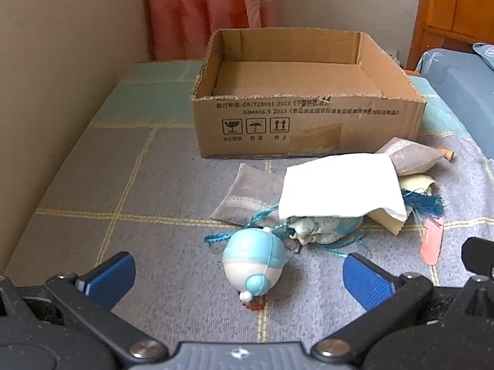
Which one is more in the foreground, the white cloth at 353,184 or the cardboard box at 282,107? white cloth
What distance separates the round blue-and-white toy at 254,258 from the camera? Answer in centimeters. 21.8
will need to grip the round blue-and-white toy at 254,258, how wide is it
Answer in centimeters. 4.8
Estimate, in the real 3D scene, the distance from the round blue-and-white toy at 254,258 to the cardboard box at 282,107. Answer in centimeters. 15.8
